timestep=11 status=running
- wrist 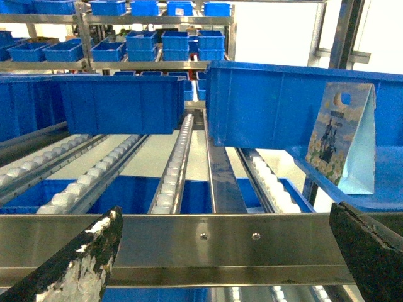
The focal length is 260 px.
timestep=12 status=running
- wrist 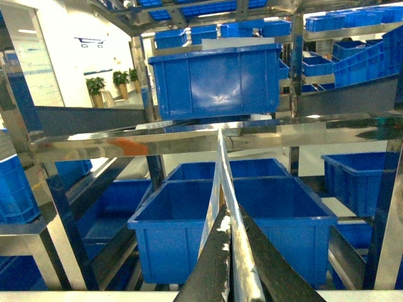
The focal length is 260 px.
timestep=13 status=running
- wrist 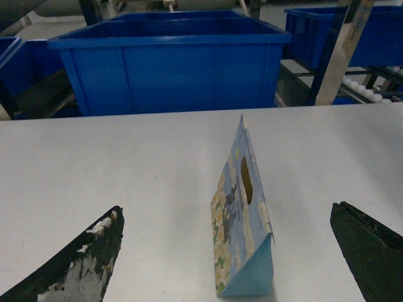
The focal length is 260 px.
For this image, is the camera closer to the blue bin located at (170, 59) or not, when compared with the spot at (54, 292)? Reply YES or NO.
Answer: NO
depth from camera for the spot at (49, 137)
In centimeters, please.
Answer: 45.1
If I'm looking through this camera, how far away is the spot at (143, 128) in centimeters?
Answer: 46.3
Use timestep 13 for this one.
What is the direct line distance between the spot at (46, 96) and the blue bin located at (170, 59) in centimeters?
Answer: 40.3
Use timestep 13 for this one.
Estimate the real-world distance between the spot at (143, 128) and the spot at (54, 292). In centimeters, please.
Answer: 41.9
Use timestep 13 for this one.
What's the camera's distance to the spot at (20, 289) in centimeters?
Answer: 6.1
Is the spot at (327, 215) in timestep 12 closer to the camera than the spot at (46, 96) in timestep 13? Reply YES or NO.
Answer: YES
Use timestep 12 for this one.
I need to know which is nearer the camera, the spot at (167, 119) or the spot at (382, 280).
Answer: spot at (382, 280)
